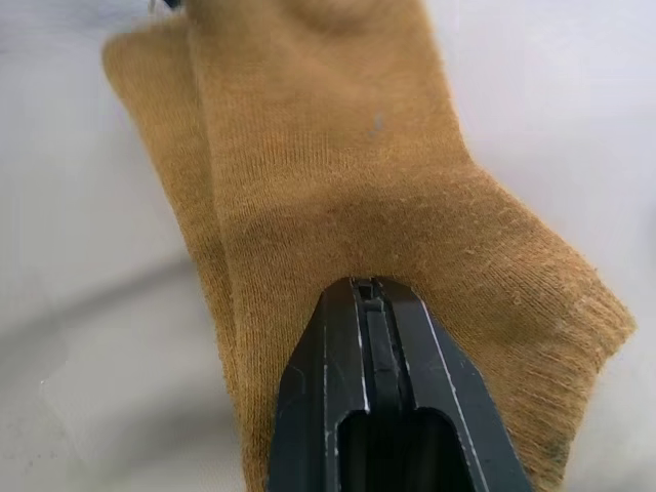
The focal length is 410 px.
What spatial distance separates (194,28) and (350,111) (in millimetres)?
50

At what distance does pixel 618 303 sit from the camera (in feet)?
0.29

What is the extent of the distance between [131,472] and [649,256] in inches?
5.67

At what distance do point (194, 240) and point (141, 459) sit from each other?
49mm

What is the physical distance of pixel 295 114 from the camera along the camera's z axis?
0.360 feet

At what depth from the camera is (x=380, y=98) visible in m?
0.12

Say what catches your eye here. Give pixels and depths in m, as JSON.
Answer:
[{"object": "mustard-yellow sock", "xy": [338, 174], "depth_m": 0.104}]

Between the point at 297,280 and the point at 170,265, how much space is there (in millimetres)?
32

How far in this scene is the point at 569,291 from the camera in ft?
0.29

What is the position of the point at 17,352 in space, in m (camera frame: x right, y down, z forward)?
(-0.071, 0.025, 0.094)

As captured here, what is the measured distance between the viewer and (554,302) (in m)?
0.09

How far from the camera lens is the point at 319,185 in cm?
10.2

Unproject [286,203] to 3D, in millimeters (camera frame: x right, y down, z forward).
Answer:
(-9, -10, 99)

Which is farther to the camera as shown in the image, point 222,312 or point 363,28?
point 363,28

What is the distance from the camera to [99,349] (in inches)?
3.72

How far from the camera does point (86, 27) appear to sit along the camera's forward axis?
0.14 metres

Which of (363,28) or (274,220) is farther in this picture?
(363,28)

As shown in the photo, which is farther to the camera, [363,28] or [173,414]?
[363,28]
